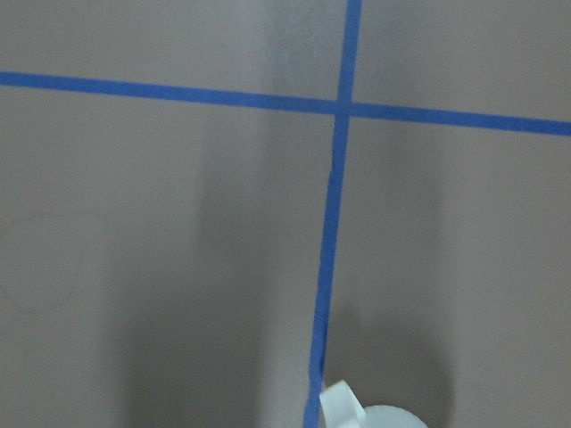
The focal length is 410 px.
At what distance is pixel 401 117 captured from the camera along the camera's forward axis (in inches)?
11.30

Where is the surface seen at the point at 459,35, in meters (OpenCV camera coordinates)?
(0.122, -0.125, 0.289)

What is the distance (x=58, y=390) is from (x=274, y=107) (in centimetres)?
24.6

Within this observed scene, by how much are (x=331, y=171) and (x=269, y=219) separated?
0.178 feet

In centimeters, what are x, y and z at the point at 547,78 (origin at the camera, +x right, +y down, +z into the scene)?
(18.2, -9.4, 28.7)

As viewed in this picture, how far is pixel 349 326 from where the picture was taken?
0.925ft

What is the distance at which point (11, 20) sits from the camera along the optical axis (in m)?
0.29

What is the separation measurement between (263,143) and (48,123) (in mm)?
151

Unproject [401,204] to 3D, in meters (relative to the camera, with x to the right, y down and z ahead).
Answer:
(0.079, -0.006, 0.285)

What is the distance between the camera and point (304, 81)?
28.8cm

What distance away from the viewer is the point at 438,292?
0.28 m

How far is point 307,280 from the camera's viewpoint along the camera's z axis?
28.3cm

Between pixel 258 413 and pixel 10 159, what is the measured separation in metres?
0.25

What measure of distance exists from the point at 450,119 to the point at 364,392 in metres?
0.20

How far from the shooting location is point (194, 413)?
0.921ft

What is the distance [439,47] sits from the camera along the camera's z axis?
0.947 feet

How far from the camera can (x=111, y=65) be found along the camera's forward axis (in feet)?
0.95

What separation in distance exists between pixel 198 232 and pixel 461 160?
0.19 metres
